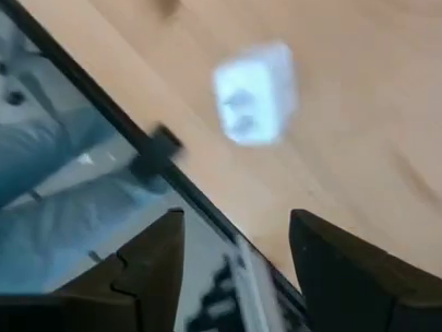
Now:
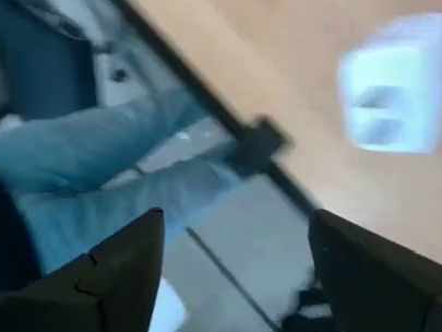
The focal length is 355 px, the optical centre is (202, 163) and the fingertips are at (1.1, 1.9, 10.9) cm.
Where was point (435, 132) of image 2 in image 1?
[284, 126]
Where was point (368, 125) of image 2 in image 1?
[236, 119]
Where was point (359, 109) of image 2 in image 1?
[230, 107]
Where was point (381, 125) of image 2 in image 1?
[245, 119]
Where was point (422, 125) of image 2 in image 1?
[273, 119]
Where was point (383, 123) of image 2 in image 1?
[247, 118]
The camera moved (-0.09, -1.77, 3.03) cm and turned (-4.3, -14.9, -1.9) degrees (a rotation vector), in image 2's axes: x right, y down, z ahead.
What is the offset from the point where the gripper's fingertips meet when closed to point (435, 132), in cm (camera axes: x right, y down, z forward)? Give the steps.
In image 1: (284, 126)
Lens distortion: small
With the camera's turn undone = (284, 126) rotated by (4.3, 14.9, 1.9) degrees = (394, 98)
Shift in x = 394 - 435 = -41 px
Pixels from centre = 394 - 202 = 192 px
Depth = (focal length * move right - pixels from centre * move ahead) / shift = (355 * (-0.09) - 192 * 3.03) / (-41) = (-31.95 - 581.76) / (-41) = -613.71 / (-41) = 15.0 cm
Right of the camera ~ 10.0 cm
Down from the camera ~ -1.3 cm
From the fingertips = (right, down, depth) - fingertips = (10.0, -1.3, 15.0) - (1.1, 1.9, 10.9) = (8.9, -3.2, 4.1) cm
Would closing now pinch that exact spot? no
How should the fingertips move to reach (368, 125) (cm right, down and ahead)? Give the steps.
In image 1: (236, 119)
Lens distortion: small
With the camera's turn undone = (236, 119) rotated by (4.3, 14.9, 1.9) degrees = (337, 91)
Shift in y = 91 - 125 = -34 px
Pixels from centre = 91 - 163 = -72 px
Depth = (focal length * move down - pixels from centre * move ahead) / shift = (355 * (-1.77) - (-72) * 3.03) / (-34) = (-628.35 - (-218.16)) / (-34) = -410.19 / (-34) = 12.1 cm
Right of the camera = (x - centre x) * depth / focal length = (368 - 202) * 12.1 / 355 = 5.7 cm
Down from the camera = (y - centre y) * depth / focal length = (125 - 163) * 12.1 / 355 = -1.3 cm
From the fingertips = (right, down, depth) - fingertips = (5.7, -1.3, 12.1) - (1.1, 1.9, 10.9) = (4.6, -3.2, 1.2) cm
Would closing now pinch that exact spot? no
